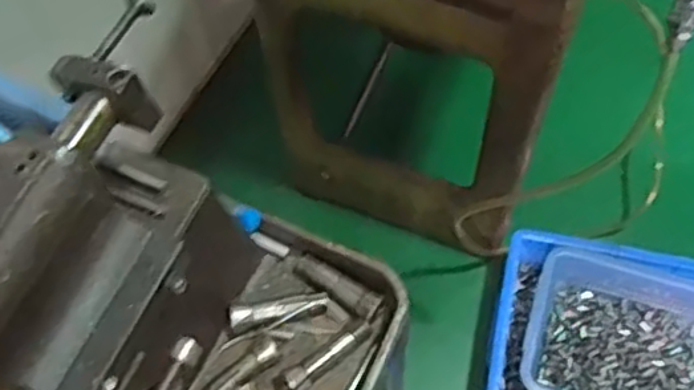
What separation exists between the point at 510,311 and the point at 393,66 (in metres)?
0.445

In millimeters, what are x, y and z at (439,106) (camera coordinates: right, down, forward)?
(154, -147, 1341)

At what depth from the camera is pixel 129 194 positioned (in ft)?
1.759

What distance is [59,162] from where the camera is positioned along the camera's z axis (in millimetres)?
420

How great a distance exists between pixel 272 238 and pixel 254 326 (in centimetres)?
7.5

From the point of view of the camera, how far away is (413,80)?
1359 millimetres

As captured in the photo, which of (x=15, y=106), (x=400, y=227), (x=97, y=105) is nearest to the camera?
(x=97, y=105)

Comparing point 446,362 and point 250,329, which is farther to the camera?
point 446,362

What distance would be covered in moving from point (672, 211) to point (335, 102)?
2.003 feet

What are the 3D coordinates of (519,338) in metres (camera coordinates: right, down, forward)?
(0.264, 0.220, 1.242)

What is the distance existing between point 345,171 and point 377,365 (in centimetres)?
73.2

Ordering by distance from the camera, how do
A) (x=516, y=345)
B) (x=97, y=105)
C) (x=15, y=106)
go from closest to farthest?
(x=97, y=105), (x=15, y=106), (x=516, y=345)

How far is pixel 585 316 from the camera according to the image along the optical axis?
4.110ft

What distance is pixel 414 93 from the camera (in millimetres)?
1362

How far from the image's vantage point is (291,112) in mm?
1199

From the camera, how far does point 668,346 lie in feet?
4.000

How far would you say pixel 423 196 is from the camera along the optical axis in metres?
1.268

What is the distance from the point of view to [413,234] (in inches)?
54.17

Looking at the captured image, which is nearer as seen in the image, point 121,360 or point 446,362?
point 121,360

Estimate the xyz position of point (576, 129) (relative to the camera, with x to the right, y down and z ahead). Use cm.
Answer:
(43.4, -12.4, 152.6)

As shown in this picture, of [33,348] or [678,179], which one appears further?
[678,179]

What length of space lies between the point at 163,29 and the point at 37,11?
0.283 metres

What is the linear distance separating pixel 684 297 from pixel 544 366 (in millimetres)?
235
